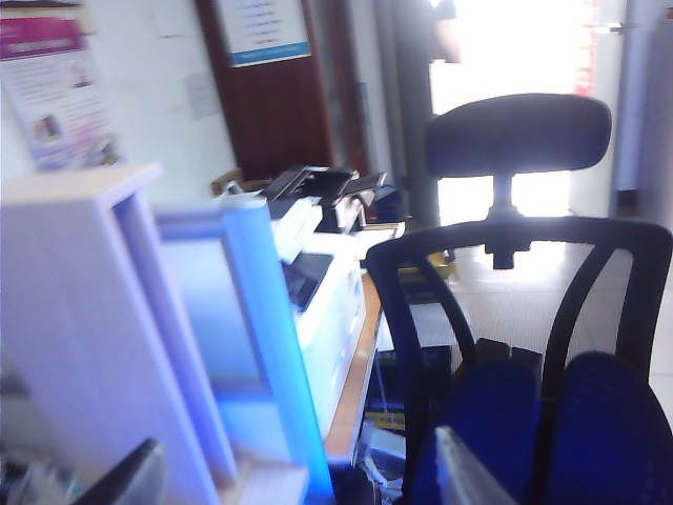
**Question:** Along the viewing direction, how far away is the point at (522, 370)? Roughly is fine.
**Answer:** About 78 cm.

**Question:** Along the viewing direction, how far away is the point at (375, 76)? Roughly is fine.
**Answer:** About 238 cm.

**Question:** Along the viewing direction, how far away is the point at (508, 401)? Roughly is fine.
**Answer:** About 79 cm.

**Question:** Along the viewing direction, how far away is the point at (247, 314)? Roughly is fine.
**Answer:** About 64 cm.

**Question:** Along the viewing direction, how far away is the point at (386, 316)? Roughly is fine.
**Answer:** About 88 cm.

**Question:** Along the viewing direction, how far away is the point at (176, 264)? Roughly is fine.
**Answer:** About 63 cm.

